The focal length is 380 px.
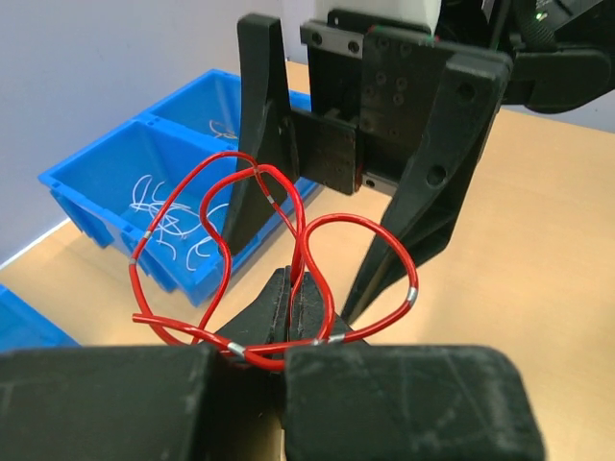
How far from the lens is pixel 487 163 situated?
564 mm

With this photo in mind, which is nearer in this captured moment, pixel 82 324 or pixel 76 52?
pixel 82 324

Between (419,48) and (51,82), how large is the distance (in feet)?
1.68

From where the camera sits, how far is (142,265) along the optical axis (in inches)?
16.32

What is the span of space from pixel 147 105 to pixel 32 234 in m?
0.26

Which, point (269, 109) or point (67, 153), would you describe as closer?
point (269, 109)

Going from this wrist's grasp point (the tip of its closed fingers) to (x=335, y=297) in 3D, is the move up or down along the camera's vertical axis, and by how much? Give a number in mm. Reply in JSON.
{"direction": "down", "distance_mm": 54}

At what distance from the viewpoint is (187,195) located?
1.822ft

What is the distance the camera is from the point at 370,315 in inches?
16.32

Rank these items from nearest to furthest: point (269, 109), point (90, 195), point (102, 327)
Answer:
point (269, 109) < point (102, 327) < point (90, 195)

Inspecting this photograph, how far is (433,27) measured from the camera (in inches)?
5.94

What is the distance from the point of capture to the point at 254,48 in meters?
0.17

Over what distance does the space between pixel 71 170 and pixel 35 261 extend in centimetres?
14.7

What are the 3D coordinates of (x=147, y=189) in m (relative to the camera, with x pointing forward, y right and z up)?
(0.556, -0.242, 0.069)

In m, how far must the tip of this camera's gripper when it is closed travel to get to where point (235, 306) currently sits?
0.30

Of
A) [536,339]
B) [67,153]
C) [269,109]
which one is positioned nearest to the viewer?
[269,109]

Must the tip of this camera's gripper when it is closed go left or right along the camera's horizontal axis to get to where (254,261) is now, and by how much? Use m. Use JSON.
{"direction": "left", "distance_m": 0.065}

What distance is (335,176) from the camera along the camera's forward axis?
223 mm

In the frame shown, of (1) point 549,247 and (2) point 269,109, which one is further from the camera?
(1) point 549,247

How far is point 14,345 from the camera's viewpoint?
416mm

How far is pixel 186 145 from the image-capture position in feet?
1.55

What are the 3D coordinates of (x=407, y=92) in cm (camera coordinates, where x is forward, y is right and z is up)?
(16.3, 4.2, 6.2)

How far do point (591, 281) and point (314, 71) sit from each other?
0.41 m

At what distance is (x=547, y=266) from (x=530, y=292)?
0.152 ft

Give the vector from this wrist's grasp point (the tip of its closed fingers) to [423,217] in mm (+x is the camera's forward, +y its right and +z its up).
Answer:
(25, 58, 25)

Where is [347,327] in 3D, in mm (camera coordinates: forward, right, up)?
(88, 9, -22)

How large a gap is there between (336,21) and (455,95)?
7.4cm
